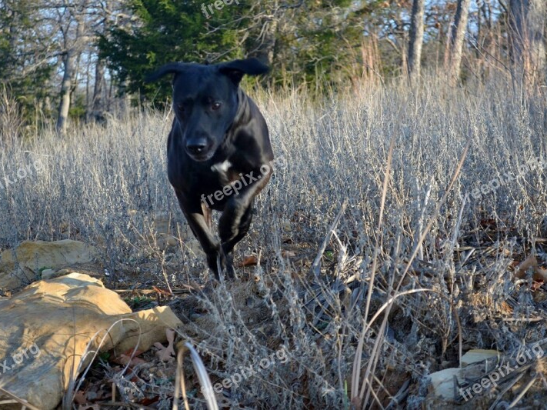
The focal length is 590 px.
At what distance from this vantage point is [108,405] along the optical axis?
8.36 ft

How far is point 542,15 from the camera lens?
6739mm

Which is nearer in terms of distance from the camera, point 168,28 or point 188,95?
point 188,95

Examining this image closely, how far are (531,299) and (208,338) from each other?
151 centimetres

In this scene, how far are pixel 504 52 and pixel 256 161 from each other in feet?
17.2

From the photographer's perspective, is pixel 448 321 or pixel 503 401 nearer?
pixel 503 401

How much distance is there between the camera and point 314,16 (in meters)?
14.0

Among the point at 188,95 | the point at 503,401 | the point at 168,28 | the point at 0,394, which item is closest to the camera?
the point at 503,401

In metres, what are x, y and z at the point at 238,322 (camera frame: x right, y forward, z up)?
(-0.15, 2.45, -0.49)

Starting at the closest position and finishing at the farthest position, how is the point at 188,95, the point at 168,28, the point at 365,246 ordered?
the point at 365,246 < the point at 188,95 < the point at 168,28

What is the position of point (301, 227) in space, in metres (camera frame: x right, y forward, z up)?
(0.20, 4.18, -0.16)

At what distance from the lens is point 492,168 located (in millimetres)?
3773

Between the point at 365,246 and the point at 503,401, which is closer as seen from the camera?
the point at 503,401

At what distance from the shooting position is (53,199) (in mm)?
6093

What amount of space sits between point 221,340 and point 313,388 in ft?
1.28

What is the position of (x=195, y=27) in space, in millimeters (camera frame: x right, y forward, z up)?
(-1749, 13122, 3959)

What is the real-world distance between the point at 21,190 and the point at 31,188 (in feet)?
0.42

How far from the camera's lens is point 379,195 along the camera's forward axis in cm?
309

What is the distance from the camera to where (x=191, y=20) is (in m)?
13.2

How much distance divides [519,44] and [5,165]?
250 inches

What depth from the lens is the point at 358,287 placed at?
2.73 m

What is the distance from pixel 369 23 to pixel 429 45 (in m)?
1.85

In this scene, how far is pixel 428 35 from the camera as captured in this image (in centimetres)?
1557
